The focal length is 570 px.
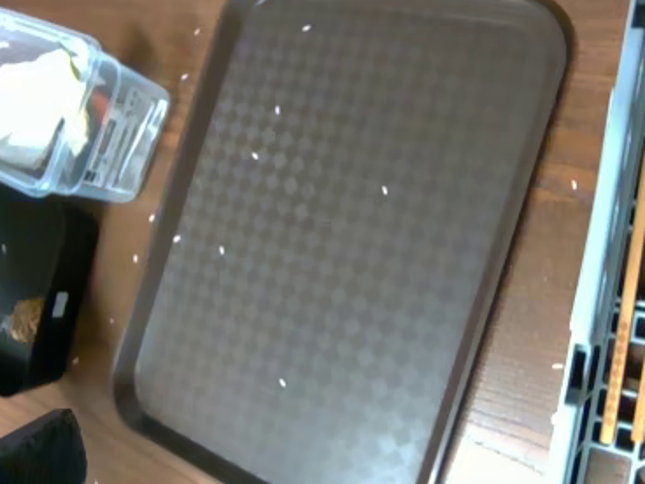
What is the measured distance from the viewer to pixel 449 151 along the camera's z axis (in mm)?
406

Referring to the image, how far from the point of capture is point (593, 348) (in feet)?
0.94

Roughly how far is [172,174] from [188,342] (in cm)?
14.8

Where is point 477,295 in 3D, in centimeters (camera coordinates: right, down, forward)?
(10.7, 3.7, 38.4)

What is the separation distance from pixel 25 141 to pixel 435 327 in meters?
0.41

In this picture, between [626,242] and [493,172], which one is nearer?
[626,242]

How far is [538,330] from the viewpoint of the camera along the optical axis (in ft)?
1.19

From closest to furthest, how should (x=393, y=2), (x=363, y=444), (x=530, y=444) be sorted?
(x=530, y=444), (x=363, y=444), (x=393, y=2)

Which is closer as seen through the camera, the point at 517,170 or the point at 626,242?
the point at 626,242

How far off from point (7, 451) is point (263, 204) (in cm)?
39.9

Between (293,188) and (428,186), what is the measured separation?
0.374ft

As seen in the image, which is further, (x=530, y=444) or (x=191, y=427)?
(x=191, y=427)

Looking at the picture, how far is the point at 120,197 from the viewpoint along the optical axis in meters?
0.54

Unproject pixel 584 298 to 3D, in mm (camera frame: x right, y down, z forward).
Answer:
(127, 28, 263)

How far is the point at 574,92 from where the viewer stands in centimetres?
37.2

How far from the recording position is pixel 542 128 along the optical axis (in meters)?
0.38

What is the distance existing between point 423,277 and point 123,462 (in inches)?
12.52

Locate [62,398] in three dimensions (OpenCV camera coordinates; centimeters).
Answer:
(-24.3, 14.8, 56.1)

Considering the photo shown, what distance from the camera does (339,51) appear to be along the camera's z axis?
1.512 ft

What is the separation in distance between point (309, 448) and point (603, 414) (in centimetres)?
21.4

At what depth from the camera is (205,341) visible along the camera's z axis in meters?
0.49

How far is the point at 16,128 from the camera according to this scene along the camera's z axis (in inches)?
21.45

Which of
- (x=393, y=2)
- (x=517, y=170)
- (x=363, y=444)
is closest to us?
(x=517, y=170)
